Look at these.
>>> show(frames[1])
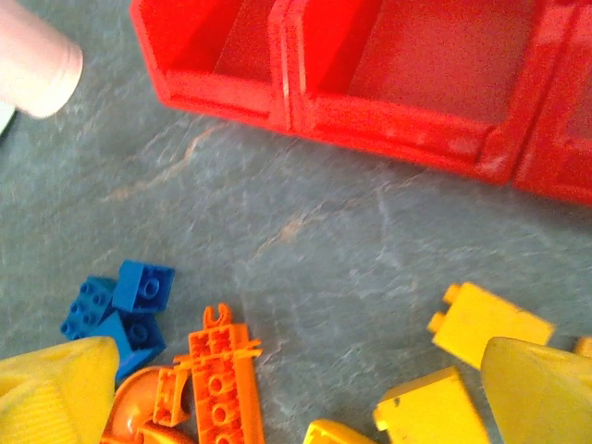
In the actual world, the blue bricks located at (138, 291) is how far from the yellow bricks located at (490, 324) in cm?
21.4
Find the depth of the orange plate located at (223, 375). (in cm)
21.4
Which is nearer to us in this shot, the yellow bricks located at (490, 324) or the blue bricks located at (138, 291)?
yellow bricks
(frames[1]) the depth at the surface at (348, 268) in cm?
22.0
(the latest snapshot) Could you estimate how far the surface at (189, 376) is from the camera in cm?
24.1
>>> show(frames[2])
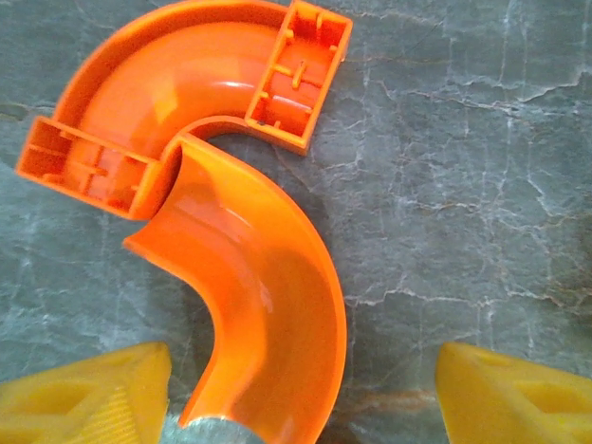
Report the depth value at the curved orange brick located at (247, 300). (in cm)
9.6
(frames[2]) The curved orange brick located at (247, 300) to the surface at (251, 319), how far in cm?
0.6
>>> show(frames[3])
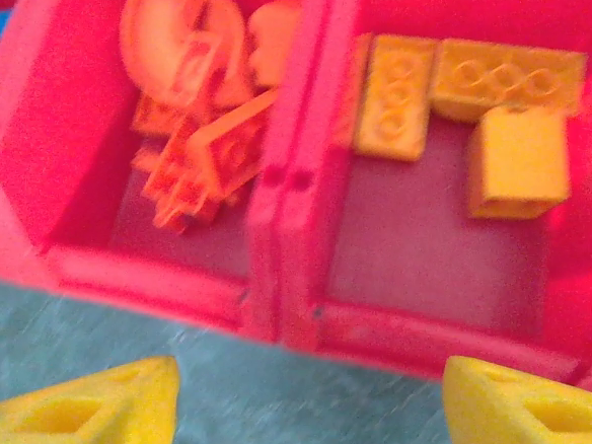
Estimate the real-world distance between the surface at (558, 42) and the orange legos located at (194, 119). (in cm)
17.9
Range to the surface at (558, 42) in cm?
18.4
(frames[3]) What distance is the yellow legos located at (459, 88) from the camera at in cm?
18.5
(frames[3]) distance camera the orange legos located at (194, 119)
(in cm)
19.7
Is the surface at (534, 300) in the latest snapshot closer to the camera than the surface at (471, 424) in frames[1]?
nope
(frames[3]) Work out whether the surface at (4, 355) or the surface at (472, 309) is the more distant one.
surface at (4, 355)
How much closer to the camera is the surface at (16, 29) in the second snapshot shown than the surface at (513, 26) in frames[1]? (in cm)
10.4
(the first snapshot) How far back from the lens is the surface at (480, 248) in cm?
19.5
